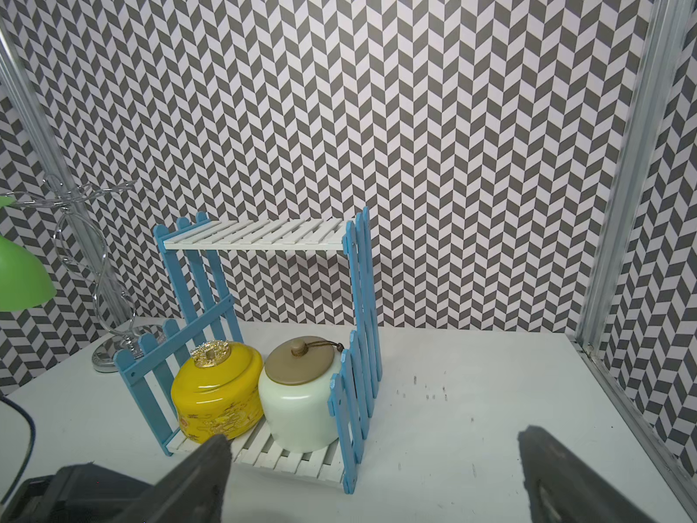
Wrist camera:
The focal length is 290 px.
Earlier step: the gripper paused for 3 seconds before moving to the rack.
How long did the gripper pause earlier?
3 seconds

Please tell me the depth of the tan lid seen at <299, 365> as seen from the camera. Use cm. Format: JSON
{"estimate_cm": 39.1}

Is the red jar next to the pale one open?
The jar next to the pale one is yellow, not red, and its lid is on.

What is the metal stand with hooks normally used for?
hanging things on

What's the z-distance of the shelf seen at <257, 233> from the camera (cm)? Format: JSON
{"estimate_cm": 41.4}

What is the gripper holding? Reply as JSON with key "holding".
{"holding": null}

